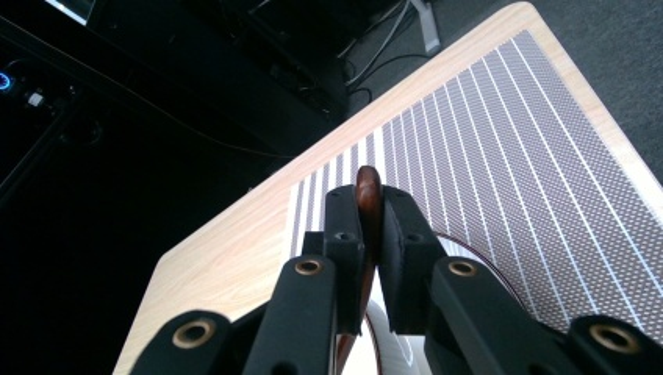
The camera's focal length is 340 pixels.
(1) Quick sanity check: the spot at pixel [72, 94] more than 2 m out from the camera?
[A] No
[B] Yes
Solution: A
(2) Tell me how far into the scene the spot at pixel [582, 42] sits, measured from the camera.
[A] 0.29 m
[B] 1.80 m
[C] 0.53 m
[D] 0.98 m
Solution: D
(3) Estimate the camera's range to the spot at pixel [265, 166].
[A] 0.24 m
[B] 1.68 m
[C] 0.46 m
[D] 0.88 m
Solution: B
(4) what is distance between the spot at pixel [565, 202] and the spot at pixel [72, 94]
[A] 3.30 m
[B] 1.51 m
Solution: B
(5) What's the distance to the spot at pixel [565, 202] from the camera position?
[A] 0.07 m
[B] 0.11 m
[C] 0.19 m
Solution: C
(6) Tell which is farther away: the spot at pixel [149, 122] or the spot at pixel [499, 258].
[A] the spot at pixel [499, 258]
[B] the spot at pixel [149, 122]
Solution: B
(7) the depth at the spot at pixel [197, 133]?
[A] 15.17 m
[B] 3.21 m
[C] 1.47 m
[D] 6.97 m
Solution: C
